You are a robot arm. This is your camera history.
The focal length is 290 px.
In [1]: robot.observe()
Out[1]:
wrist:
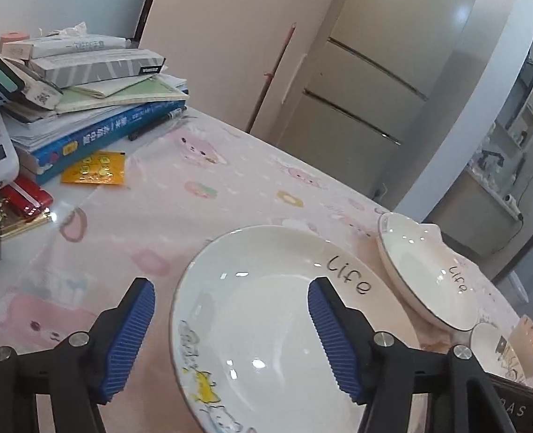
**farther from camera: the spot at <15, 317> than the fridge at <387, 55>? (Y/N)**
N

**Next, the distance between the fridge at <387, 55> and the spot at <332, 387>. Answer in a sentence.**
Between the fridge at <387, 55> and the spot at <332, 387>, the distance is 1.188 m.

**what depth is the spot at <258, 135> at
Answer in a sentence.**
The distance from the camera to the spot at <258, 135> is 1.484 m.

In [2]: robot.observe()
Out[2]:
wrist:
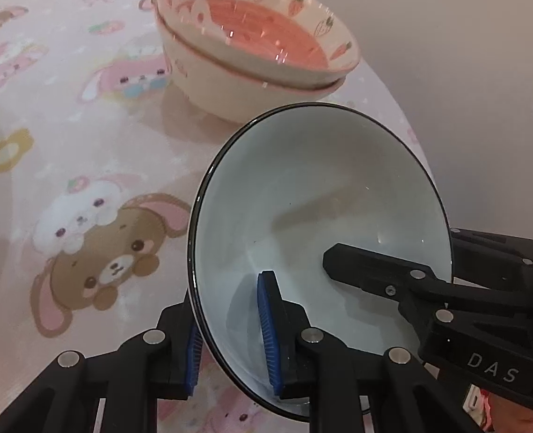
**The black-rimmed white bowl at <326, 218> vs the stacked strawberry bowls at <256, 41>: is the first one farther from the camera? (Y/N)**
N

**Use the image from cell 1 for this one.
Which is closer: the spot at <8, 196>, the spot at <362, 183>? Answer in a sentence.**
Between the spot at <8, 196> and the spot at <362, 183>, the one closer to the camera is the spot at <8, 196>.

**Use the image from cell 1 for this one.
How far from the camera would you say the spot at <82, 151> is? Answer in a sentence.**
From where the picture was taken, the spot at <82, 151> is about 0.224 m away.

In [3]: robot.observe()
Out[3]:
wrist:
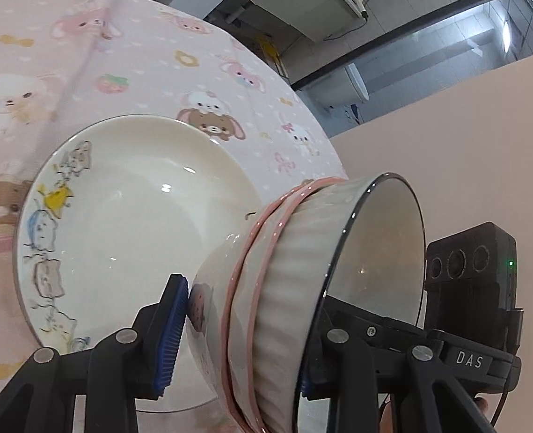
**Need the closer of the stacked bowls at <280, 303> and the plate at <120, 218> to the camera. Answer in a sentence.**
In this photo, of the stacked bowls at <280, 303> and the plate at <120, 218>, the one closer to the camera is the stacked bowls.

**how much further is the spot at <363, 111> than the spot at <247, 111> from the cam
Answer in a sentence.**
Depth-wise, the spot at <363, 111> exceeds the spot at <247, 111> by 2.878 m.

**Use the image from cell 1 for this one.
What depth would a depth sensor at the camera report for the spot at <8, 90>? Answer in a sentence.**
The distance from the camera to the spot at <8, 90> is 0.142 m.

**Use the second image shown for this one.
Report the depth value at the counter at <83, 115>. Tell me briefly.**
The depth of the counter at <83, 115> is 0.138 m.

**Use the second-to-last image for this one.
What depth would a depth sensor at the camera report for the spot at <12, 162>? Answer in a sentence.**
The z-distance from the camera to the spot at <12, 162> is 0.110 m.

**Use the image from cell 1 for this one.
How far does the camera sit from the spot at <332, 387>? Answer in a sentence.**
From the lens, the spot at <332, 387> is about 0.180 m away.

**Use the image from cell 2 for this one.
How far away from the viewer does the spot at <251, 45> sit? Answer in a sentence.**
From the lens, the spot at <251, 45> is about 0.187 m away.

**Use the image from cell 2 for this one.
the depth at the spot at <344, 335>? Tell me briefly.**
The depth of the spot at <344, 335> is 0.131 m.

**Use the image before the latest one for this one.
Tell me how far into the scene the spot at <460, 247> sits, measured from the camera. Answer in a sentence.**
Measured from the camera, the spot at <460, 247> is 0.137 m away.

